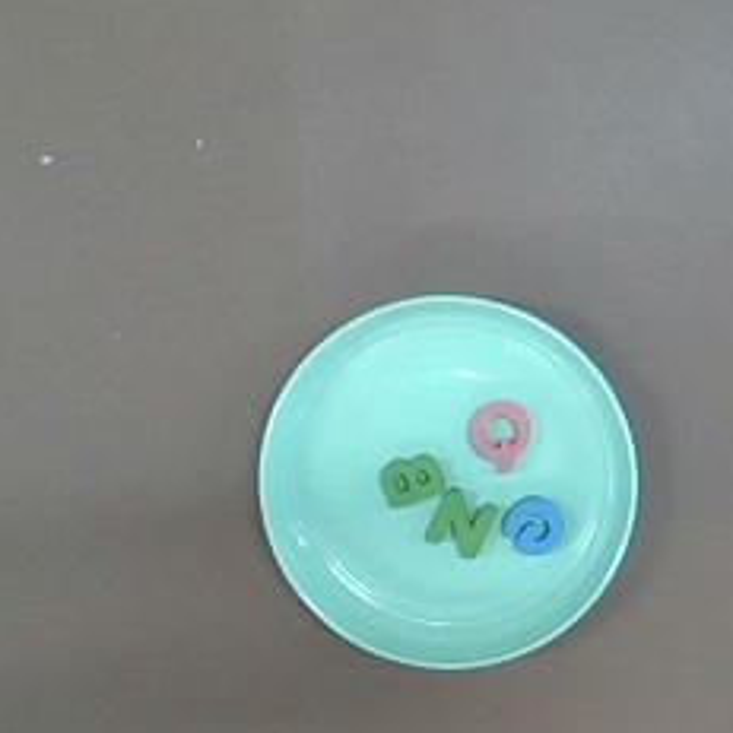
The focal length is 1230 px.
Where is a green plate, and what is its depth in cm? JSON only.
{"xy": [449, 449], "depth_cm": 66.2}
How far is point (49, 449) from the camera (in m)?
0.670
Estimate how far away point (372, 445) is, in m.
0.662
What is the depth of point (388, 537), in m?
0.671
